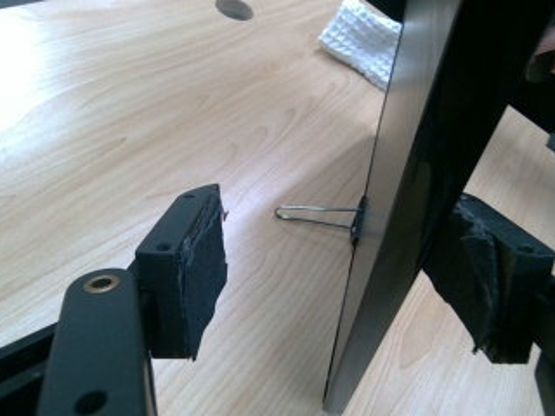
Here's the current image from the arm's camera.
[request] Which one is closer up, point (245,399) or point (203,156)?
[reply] Point (245,399).
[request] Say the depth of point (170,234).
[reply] About 7.9 cm.
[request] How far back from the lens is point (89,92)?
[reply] About 33.1 cm.
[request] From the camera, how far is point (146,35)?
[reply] About 39.6 cm.
